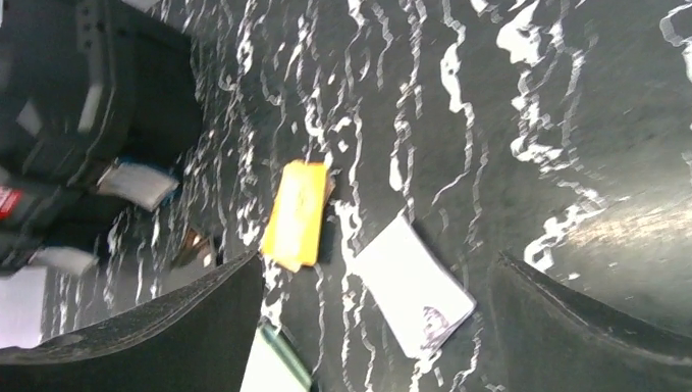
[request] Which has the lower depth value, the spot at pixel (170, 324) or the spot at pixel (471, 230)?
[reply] The spot at pixel (170, 324).
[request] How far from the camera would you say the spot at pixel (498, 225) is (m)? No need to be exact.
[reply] About 0.28 m.
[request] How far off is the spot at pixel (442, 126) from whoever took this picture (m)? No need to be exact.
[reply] About 0.32 m.
